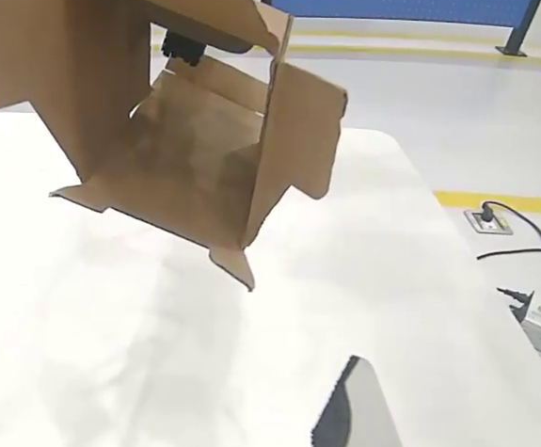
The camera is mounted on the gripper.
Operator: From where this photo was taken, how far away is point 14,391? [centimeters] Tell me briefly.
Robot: Looking through the camera, point 14,391 is about 27.5 cm away.
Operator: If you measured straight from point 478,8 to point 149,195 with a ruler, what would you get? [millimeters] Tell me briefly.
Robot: Point 478,8 and point 149,195 are 3561 mm apart.
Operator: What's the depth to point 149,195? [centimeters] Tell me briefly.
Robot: Point 149,195 appears at a camera distance of 20.9 cm.
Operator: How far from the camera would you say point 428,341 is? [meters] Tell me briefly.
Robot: Looking through the camera, point 428,341 is about 0.414 m away.
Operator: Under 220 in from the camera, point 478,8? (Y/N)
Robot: Y
